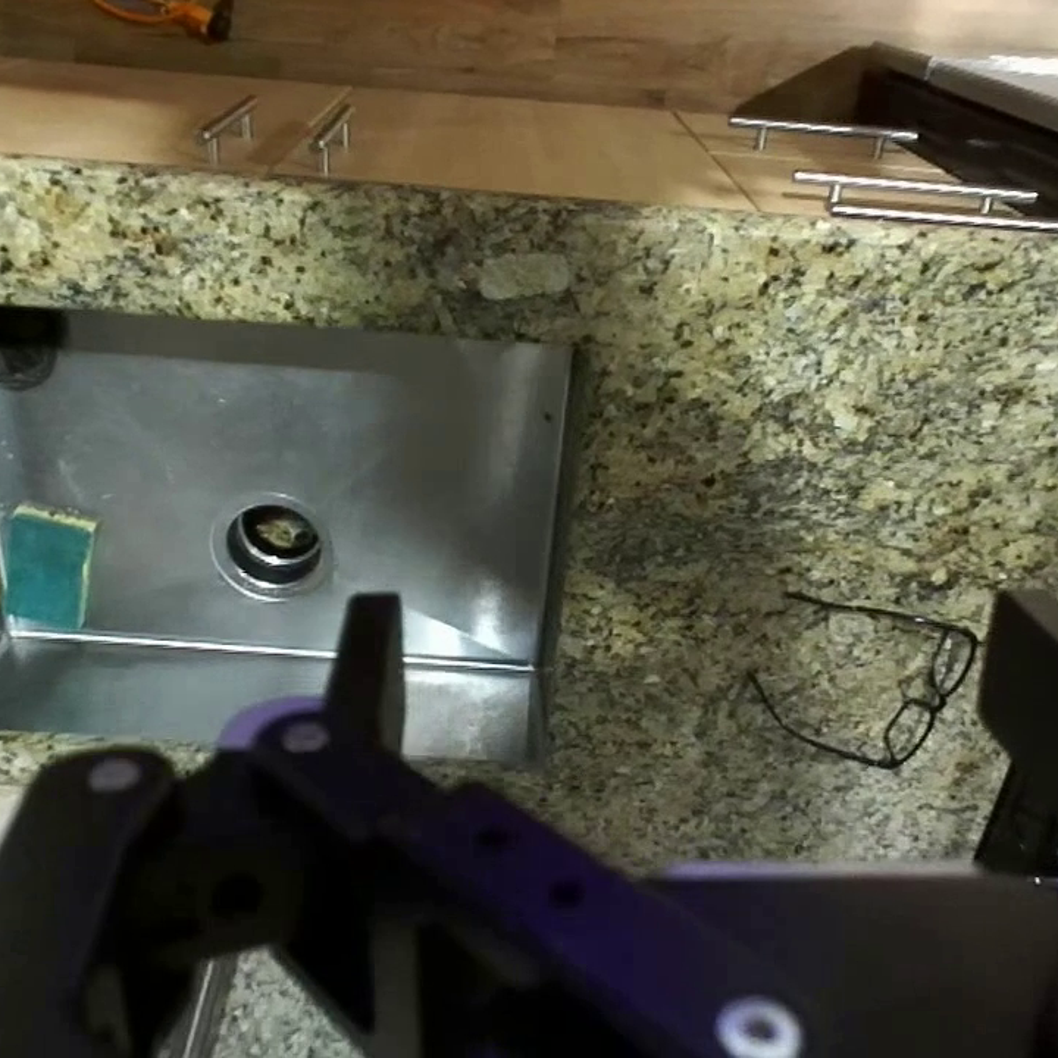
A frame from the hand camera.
(1) depth from camera for the sponge at column 47, row 569
[A] 0.68 m [B] 1.01 m [C] 1.49 m
Solution: [B]
(2) Find the true width of the sponge at column 47, row 569.
[A] 0.11 m [B] 0.08 m [C] 0.23 m [D] 0.16 m
Solution: [B]
(3) Distance between the sponge at column 47, row 569 and the sink at column 171, row 426 please
[A] 0.32 m [B] 0.19 m
Solution: [B]
